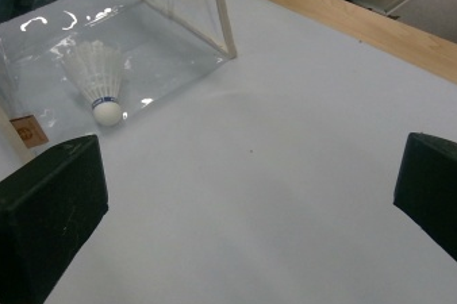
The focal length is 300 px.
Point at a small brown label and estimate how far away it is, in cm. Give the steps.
Pixel: (26, 124)
Edge pixels: (22, 118), (38, 145)
Span in pixels = sqrt((38 - 22)^2 + (145 - 118)^2) = 31 px
Physical span ≈ 2.7 cm
Depth = focal length * physical span / span in pixels = 300 * 2.7 / 31 = 26.1 cm
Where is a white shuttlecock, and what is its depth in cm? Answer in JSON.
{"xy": [93, 62], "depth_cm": 29.9}
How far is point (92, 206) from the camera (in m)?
0.08
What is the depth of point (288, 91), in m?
0.31
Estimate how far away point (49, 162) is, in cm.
7.0
